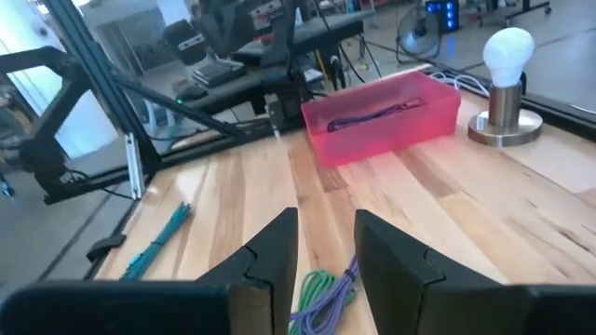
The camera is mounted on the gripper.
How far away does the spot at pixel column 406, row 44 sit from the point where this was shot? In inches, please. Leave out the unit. 139
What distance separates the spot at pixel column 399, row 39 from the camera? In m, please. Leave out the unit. 3.61
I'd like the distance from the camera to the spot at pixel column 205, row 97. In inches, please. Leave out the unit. 37
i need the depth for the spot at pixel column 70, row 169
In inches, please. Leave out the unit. 28
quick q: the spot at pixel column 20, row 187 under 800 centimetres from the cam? Yep.
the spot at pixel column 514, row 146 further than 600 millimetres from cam Nope.
